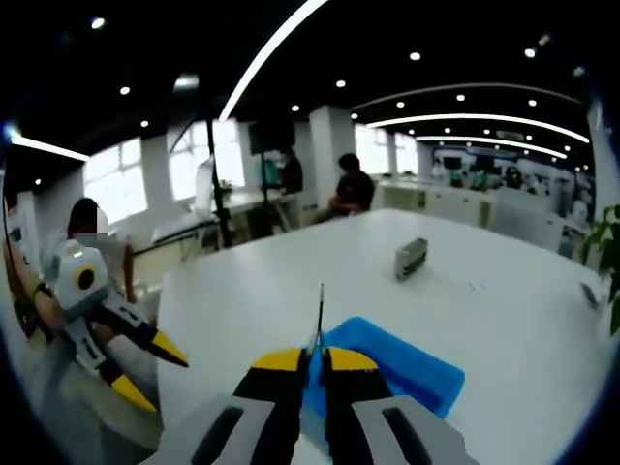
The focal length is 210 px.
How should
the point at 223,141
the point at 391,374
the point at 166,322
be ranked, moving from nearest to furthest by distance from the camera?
the point at 391,374, the point at 166,322, the point at 223,141

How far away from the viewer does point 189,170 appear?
10.596 feet

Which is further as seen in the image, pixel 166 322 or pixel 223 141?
pixel 223 141

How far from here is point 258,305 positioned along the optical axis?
1.266ft

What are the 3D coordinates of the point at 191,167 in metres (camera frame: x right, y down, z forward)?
(-2.345, -1.538, 3.231)

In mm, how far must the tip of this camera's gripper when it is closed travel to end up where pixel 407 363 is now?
149

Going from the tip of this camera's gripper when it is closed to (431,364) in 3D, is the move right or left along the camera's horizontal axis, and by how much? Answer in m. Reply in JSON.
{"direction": "right", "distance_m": 0.127}

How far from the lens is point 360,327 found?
9.64 inches

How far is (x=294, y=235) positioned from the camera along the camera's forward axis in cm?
78.7

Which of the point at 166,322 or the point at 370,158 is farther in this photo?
the point at 370,158

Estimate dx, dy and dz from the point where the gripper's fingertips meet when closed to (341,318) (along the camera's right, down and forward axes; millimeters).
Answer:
(45, 61, 211)

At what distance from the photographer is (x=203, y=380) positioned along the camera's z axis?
211 mm

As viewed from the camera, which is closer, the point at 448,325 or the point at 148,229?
the point at 448,325

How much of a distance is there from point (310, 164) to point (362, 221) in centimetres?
395.2

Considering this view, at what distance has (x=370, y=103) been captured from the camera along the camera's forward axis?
132.40 inches

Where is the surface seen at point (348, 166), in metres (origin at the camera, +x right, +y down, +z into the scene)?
(0.342, -0.788, 1.872)

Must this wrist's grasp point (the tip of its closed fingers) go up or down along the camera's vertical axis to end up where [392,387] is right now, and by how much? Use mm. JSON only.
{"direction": "down", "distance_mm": 109}

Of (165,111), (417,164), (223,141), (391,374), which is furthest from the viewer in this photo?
(417,164)

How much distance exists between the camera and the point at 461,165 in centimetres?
365.0

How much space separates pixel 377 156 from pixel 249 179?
341.8cm

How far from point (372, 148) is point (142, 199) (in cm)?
551.7

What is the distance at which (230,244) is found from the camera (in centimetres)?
89.8

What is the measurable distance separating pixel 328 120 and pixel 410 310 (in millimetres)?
3838

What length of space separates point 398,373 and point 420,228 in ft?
2.303

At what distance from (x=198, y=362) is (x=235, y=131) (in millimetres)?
4431

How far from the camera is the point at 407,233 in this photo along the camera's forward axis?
0.720 m

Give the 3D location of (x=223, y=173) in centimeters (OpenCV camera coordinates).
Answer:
(-180.6, -146.9, 365.9)
